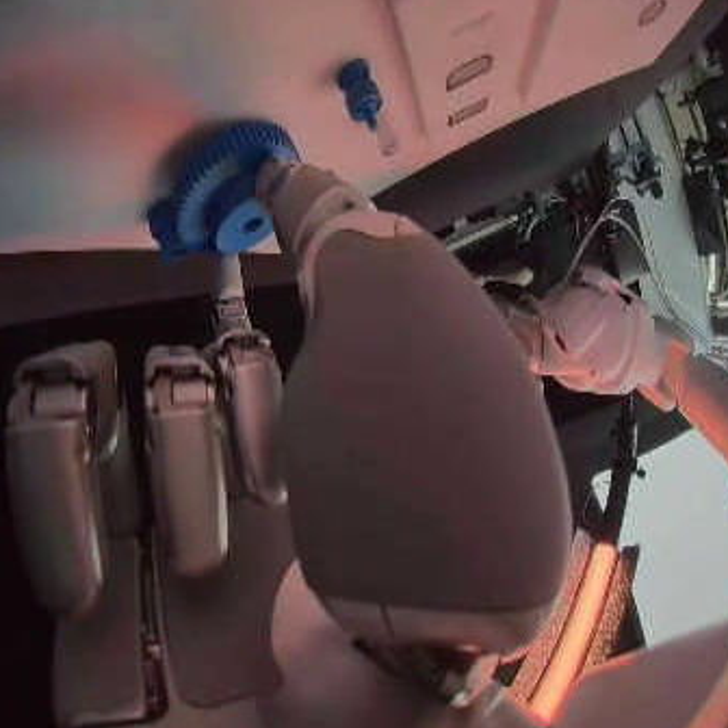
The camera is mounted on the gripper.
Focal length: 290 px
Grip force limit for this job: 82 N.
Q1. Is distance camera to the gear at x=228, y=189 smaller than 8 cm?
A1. No.

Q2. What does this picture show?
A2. A robotic hand, seen up close, is touching a blue toothed gear on a pale surface, with a smaller blue part nearby.

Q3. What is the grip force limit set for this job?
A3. The grip force limit is 82 N.

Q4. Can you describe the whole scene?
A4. A grey robotic hand with jointed fingers fills much of the view, with a fingertip at a blue gear assembly on a pale surface. A smaller blue part sits on the same surface. Dark equipment and cables are in the background on the right, and the light has a reddish tint.

